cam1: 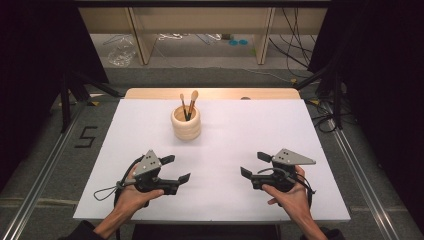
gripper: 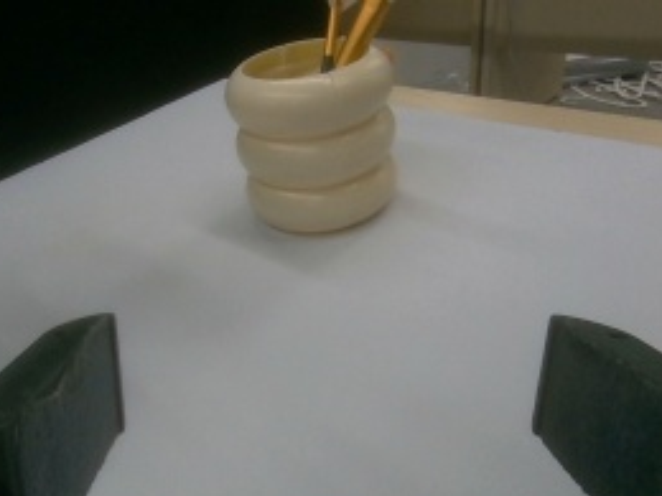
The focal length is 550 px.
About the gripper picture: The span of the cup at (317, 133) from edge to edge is 4 in.
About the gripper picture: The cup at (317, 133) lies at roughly 12 in from the camera.
